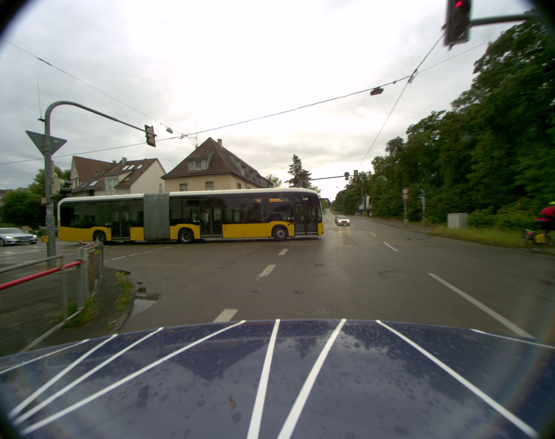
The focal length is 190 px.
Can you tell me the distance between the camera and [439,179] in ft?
117

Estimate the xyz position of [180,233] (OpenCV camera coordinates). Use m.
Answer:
(-6.29, 0.73, 12.51)

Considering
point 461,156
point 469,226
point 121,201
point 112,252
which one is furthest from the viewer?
point 461,156

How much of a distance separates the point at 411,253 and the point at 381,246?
5.81 feet

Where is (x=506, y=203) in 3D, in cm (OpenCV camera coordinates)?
(1889, -154, 1613)

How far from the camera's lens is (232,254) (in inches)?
352

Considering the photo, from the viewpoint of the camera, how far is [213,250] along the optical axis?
9.99 m

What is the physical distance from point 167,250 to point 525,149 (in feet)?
87.8

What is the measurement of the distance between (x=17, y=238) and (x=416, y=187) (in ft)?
141

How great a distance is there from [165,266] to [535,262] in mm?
11829

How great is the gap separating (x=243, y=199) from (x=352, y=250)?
6971mm

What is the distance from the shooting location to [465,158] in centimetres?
2513

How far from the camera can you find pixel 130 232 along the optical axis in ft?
40.9

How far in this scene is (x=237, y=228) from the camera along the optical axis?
12.0 metres

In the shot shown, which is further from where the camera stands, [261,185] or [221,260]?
[261,185]

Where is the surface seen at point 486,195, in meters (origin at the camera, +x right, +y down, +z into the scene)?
(21.01, -2.65, 19.72)

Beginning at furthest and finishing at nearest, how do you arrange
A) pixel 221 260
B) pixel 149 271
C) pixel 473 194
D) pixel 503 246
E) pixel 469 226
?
pixel 473 194 → pixel 469 226 → pixel 503 246 → pixel 221 260 → pixel 149 271

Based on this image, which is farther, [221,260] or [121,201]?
[121,201]

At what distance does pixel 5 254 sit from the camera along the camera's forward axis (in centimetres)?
1123

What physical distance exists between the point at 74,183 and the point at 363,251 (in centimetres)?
6115

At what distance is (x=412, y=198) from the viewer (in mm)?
28307

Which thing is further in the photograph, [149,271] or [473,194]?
[473,194]

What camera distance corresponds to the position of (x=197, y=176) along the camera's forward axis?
25894 mm
